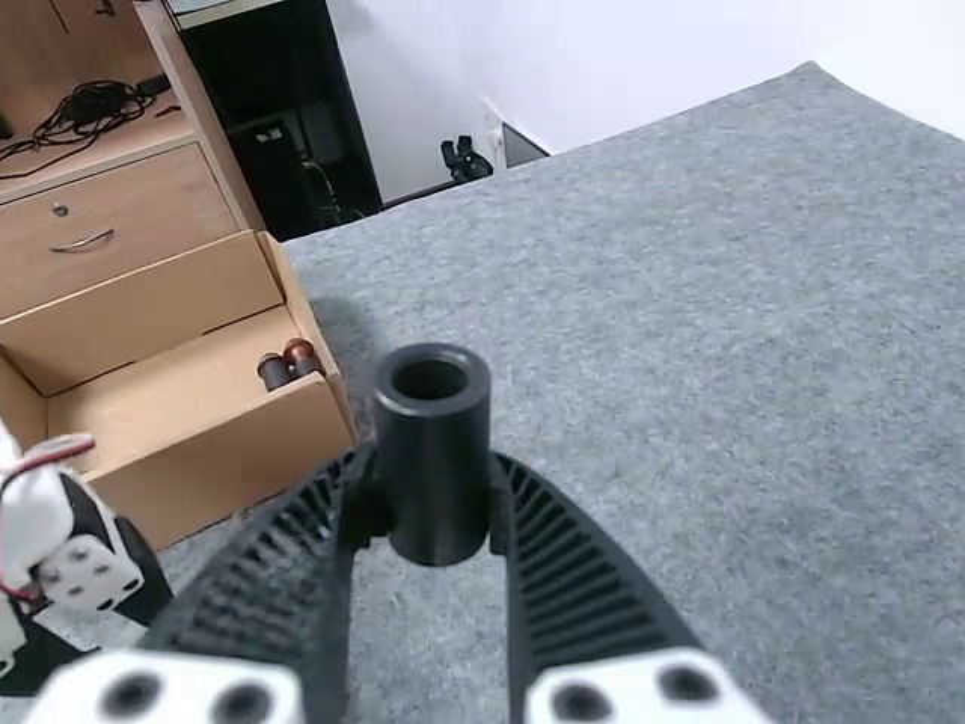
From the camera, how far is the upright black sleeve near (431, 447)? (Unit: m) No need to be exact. 0.11m
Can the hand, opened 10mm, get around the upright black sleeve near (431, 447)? no
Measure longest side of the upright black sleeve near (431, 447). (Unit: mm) 43mm
